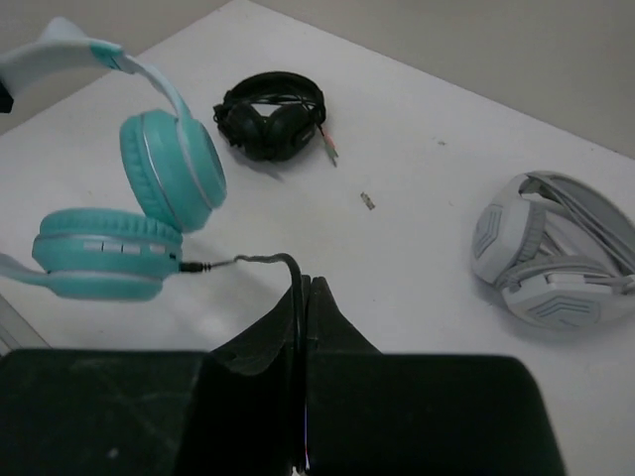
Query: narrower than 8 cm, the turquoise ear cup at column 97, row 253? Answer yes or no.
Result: Yes
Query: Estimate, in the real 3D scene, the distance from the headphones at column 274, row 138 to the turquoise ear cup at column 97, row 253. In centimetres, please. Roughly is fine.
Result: About 33 cm apart.
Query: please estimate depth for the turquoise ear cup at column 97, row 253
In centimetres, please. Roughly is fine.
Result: 24 cm.
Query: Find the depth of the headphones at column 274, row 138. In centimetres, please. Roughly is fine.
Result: Somewhere near 53 cm.
